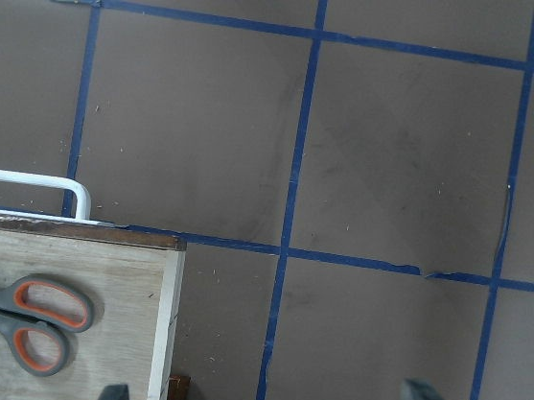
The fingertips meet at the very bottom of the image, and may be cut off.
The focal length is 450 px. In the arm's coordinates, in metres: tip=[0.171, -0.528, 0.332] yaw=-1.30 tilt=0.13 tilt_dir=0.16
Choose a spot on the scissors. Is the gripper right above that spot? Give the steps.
Scissors: pixel (23, 321)
Where the gripper would land: (239, 291)
Error right in the image ≈ -0.179 m
Error up in the image ≈ -0.006 m
Image right, in the arm's axes = (cos(yaw), sin(yaw)) = (cos(-1.30), sin(-1.30)) = (0.267, -0.964)
Image up, in the arm's axes = (-sin(yaw), cos(yaw)) = (0.964, 0.267)
Move = error right · image right + error up · image up = -0.179 · (0.267, -0.964) + (-0.006) · (0.964, 0.267) = (-0.054, 0.171) m
Target = tip + move = (0.171, -0.528) + (-0.054, 0.171) = (0.117, -0.357) m
Distance to move = √((-0.054)² + 0.171²) = 0.179 m
Lined up (within 0.02 m)? 0.179 ≥ 0.02, so no
